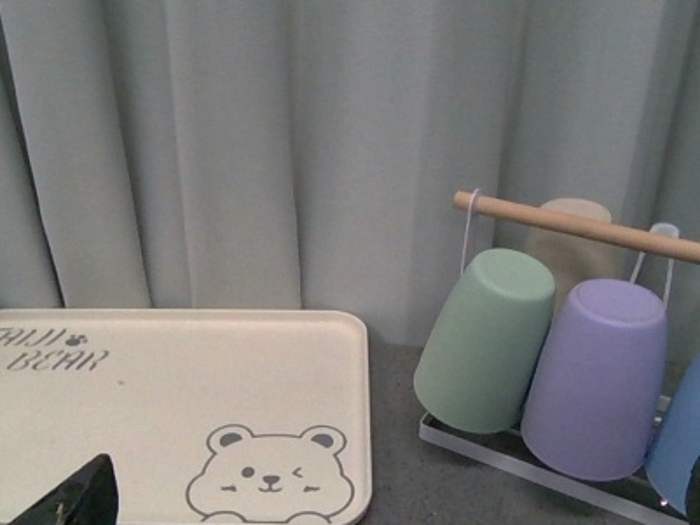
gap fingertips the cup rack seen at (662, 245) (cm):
39.9
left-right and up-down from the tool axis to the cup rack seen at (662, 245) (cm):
right 20.1; down 11.0
